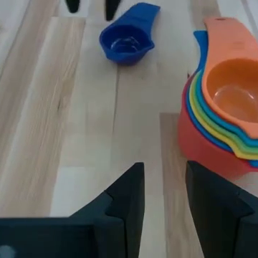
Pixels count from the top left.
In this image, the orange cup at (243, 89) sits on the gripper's right.
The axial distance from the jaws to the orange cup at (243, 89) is 3 inches.
